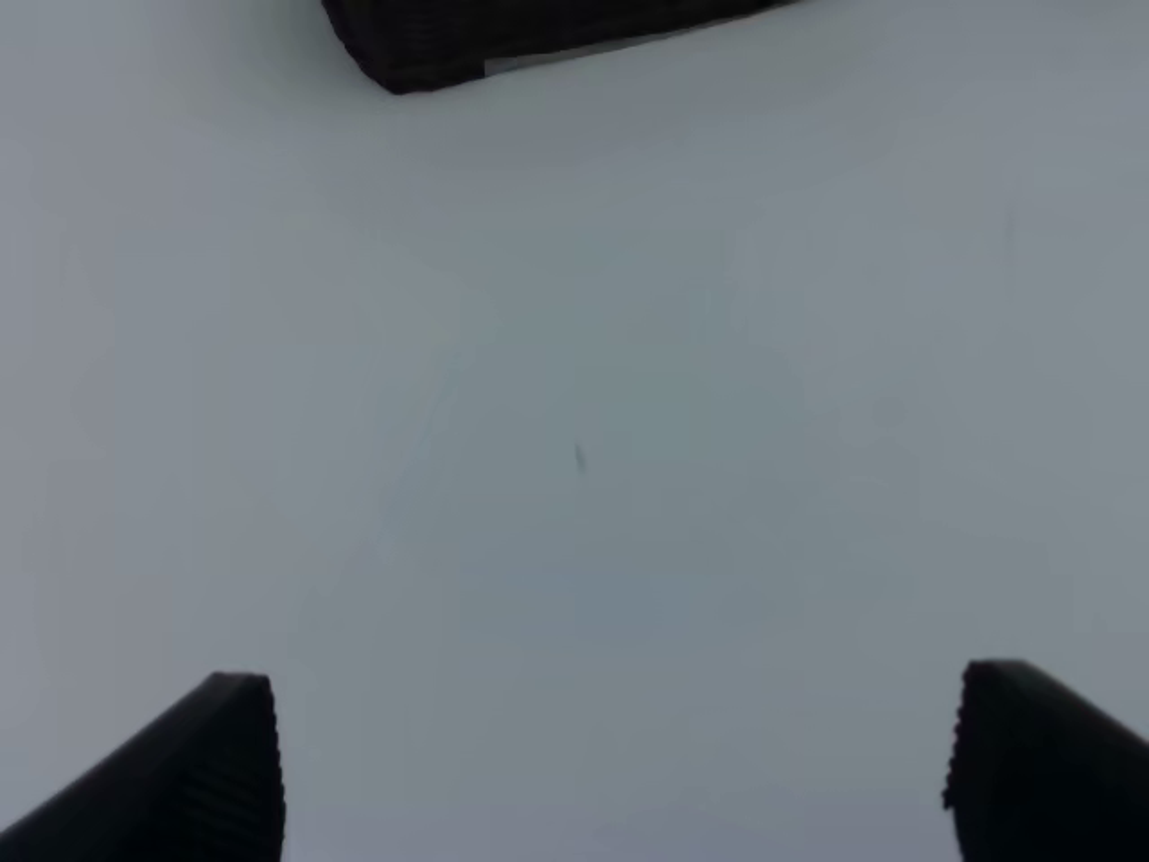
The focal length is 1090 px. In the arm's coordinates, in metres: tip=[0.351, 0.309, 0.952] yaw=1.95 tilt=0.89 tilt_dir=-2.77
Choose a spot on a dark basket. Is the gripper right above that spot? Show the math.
Dark basket: at (505, 27)
Spot straight below the gripper: below the image
Gap right in the image ≈ -0.034 m
Gap up in the image ≈ 0.352 m
Image right, in the arm's axes = (cos(yaw), sin(yaw)) = (cos(1.95), sin(1.95)) = (-0.370, 0.929)
Image up, in the arm's axes = (-sin(yaw), cos(yaw)) = (-0.929, -0.370)
Move = gap right × image right + gap up × image up = -0.034 × (-0.370, 0.929) + 0.352 × (-0.929, -0.370) = (-0.314, -0.162) m
Target = tip + move = (0.351, 0.309) + (-0.314, -0.162) = (0.037, 0.147) m
Distance to move = √((-0.314)² + (-0.162)²) = 0.353 m
Lined up (within 0.02 m)? 0.353 ≥ 0.02, so no
